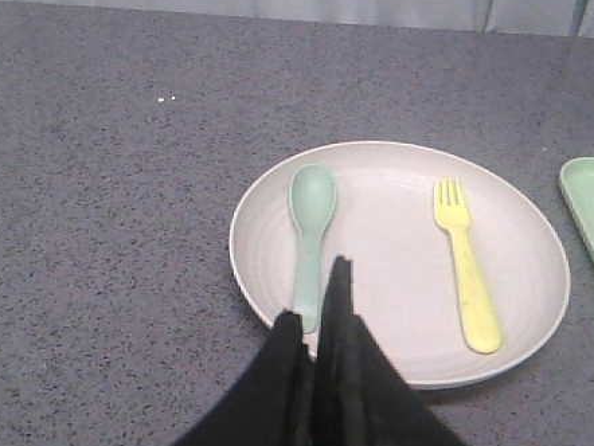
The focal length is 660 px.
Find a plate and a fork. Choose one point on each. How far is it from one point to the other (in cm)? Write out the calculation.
Plate: pixel (383, 227), depth: about 48.7 cm
Fork: pixel (481, 333), depth: about 40.9 cm
Difference across the image: about 8.3 cm
Depth difference = 48.7 - 40.9 = 7.8 cm
Straight-line distance = sqrt(difference across the image^2 + depth difference^2) = sqrt(8.3^2 + 7.8^2) = 11.4 cm
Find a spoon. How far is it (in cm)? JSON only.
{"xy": [312, 187], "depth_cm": 49.0}
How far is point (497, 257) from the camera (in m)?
0.469
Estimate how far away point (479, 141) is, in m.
0.588
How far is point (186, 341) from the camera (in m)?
0.402
